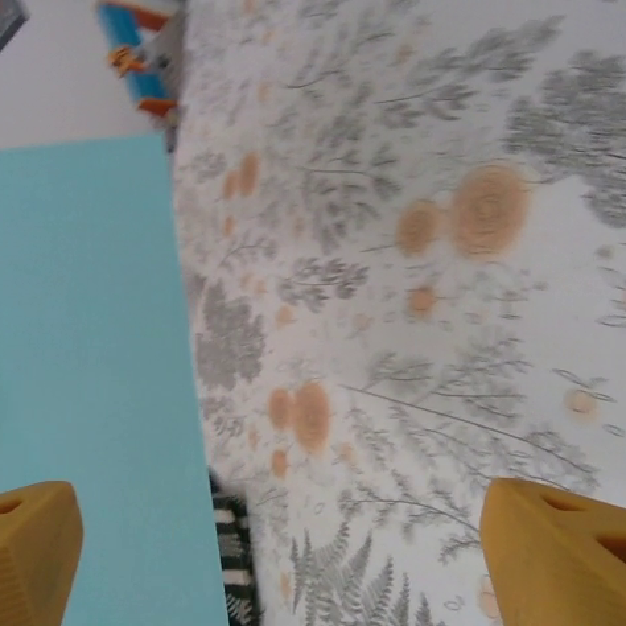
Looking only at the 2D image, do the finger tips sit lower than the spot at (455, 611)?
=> no
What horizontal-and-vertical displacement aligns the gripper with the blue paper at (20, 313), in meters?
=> 0.073 m to the left, 0.008 m up
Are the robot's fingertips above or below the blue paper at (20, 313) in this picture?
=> below
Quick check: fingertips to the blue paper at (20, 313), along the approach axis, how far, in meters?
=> 0.062 m
